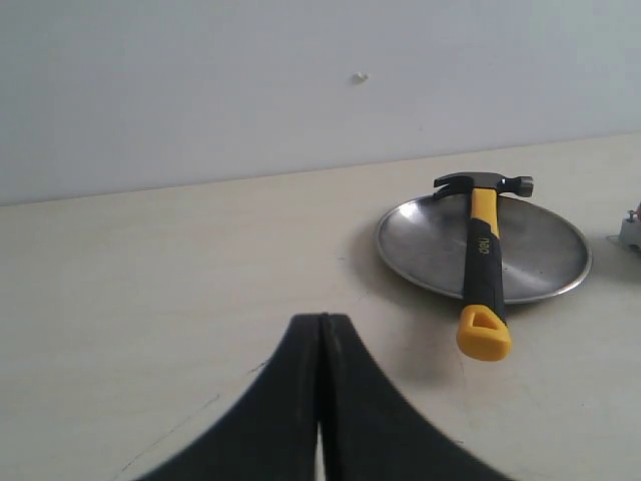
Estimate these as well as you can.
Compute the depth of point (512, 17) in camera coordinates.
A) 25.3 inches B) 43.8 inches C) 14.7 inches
A
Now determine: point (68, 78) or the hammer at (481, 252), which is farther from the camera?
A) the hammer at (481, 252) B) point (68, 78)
B
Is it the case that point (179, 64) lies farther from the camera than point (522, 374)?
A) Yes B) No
A
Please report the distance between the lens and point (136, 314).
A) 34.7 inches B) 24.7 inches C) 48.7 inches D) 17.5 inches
D
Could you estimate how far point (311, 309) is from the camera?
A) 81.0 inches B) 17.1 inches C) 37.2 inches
B
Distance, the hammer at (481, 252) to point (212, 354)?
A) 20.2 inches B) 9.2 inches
B
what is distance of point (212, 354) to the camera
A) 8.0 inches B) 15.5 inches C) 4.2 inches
B
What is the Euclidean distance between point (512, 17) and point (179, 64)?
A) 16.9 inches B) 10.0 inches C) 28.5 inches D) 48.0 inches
A
